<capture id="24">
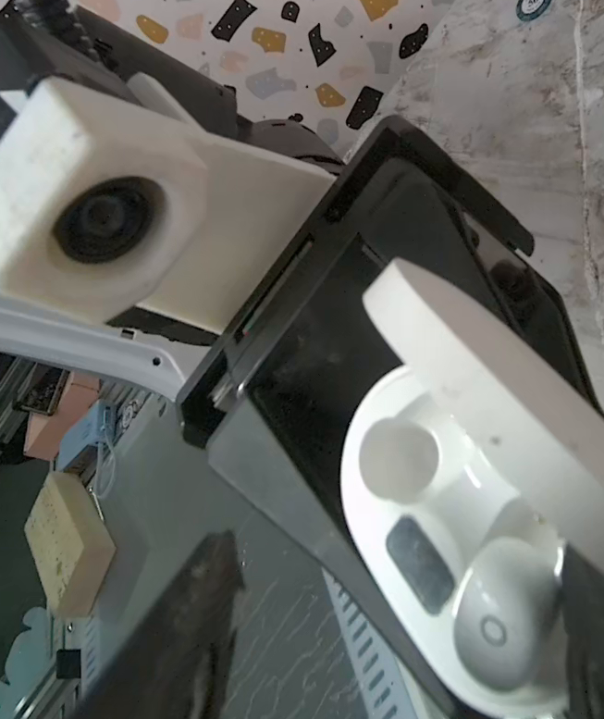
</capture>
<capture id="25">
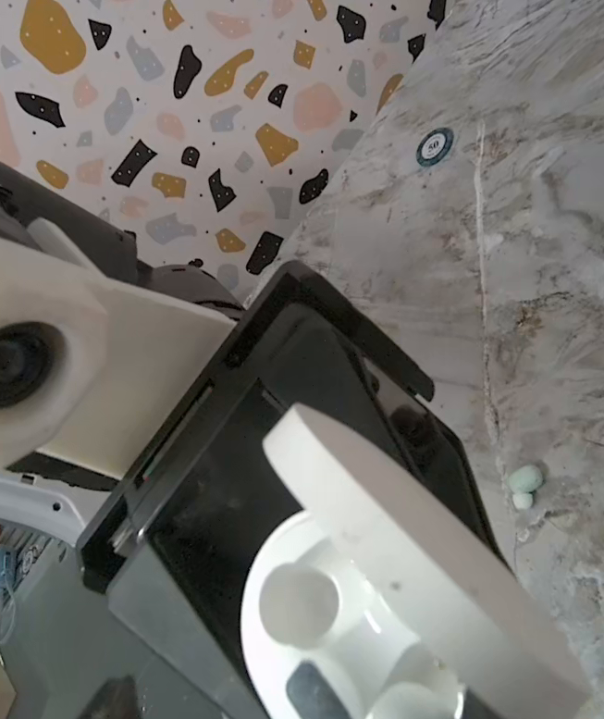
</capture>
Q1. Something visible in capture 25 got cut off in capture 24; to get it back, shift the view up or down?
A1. Up

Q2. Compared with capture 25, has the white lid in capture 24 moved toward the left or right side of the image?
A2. Right

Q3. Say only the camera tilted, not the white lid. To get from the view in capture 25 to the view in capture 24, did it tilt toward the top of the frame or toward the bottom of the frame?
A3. Toward the bottom of the frame

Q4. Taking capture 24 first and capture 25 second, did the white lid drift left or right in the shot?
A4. Left

